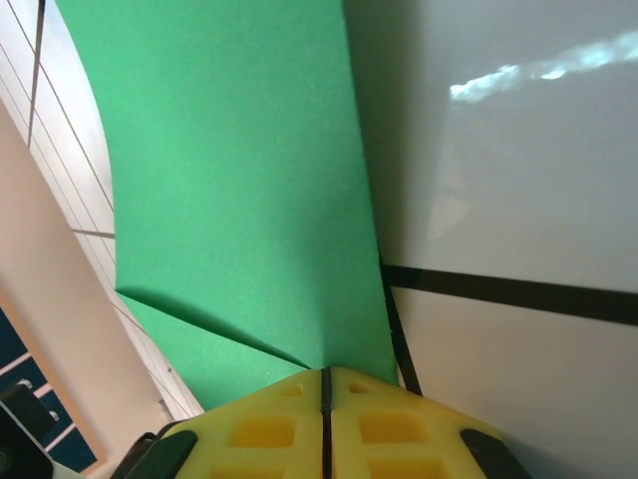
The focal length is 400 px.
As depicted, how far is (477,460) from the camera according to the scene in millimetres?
55

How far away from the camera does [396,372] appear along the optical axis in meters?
0.076

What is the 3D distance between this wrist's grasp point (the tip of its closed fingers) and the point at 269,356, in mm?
20

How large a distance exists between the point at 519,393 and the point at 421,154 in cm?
3.7

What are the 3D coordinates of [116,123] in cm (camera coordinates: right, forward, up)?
(-6.0, 11.5, 3.5)

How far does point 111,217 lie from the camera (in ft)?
0.773

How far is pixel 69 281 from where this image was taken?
1.816ft

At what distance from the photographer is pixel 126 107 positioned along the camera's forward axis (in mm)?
106

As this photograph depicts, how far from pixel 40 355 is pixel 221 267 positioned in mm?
588

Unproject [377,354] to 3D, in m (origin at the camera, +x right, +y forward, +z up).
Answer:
(0.011, 0.075, -0.021)

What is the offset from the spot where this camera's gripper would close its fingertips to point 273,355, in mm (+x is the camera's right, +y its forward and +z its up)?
(-14, 11, 5)

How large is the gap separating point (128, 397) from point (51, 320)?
0.548 feet

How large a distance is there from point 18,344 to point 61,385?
0.083 meters

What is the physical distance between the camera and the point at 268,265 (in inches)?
3.40

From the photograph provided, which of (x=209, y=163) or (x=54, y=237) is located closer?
(x=209, y=163)

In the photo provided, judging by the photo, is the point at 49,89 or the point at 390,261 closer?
the point at 390,261

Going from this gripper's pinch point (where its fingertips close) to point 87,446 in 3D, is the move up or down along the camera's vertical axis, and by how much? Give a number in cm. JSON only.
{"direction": "down", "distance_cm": 26.9}

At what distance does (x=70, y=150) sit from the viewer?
24.1cm

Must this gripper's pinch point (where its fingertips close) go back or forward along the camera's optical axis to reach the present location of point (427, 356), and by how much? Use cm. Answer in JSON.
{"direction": "back", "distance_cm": 2.5}

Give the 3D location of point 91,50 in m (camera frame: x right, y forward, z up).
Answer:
(-0.063, 0.108, 0.054)

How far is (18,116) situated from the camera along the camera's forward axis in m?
0.373

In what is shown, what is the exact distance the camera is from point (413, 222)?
0.056m

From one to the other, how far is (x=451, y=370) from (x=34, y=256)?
618mm

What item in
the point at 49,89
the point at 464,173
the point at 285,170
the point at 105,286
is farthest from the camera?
the point at 105,286

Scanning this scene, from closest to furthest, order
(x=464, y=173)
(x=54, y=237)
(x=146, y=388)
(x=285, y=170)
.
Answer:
(x=464, y=173), (x=285, y=170), (x=54, y=237), (x=146, y=388)

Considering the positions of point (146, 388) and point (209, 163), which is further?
point (146, 388)

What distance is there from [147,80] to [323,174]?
0.190 feet
